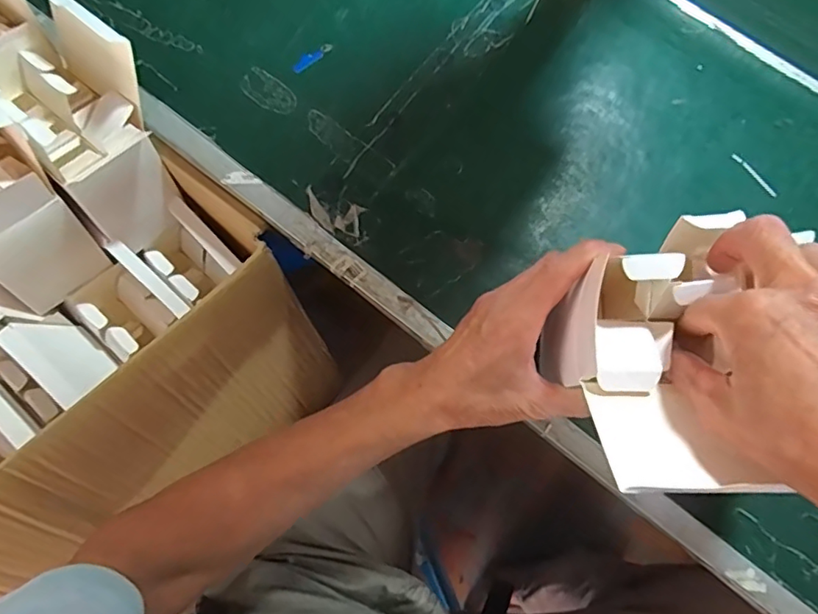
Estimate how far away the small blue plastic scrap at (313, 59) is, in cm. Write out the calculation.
Edges: (292, 70), (332, 44)
Real size ≈ 4.3 cm
Size in pixels = √((332 − 292)² + (70 − 44)²) = 48 px
Focal length ≈ 550 px
Distance = focal length × real size ÷ size in pixels = 550 × 4.3 ÷ 48 = 49.3 cm
